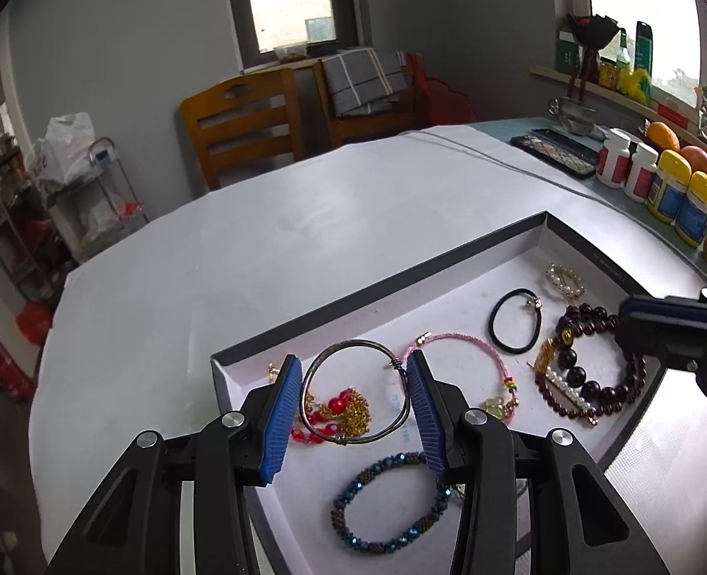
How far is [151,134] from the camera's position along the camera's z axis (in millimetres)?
797

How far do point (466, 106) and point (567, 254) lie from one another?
94.8 cm

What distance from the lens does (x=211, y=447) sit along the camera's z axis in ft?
0.21

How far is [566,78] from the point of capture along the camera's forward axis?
1.899 feet

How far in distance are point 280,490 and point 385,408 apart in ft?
0.26

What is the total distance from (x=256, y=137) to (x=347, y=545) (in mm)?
1148

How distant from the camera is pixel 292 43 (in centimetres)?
85.0

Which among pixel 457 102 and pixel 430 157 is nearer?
pixel 430 157

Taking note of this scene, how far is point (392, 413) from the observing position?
165 millimetres

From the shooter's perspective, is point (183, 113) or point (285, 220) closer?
point (285, 220)

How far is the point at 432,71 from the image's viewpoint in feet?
3.28

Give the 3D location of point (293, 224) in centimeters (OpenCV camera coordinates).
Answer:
(-6.5, -6.9, 32.0)

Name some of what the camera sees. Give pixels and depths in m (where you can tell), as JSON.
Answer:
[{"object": "dark flat case", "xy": [556, 150], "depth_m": 0.404}, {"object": "blue beaded bracelet", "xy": [390, 502]}, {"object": "pink cord bracelet", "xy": [459, 343]}, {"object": "red-and-gold chain", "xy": [341, 409]}, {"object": "silver wire bangle", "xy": [396, 366]}, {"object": "shallow grey-rimmed tray", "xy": [380, 297], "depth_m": 0.193}]

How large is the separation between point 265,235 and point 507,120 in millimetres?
607

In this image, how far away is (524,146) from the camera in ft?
1.37

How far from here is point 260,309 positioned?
239mm

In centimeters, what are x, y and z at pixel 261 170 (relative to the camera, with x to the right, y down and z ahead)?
(-35.6, -45.0, 106.0)

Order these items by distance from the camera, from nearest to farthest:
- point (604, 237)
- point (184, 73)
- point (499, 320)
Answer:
point (499, 320) < point (604, 237) < point (184, 73)
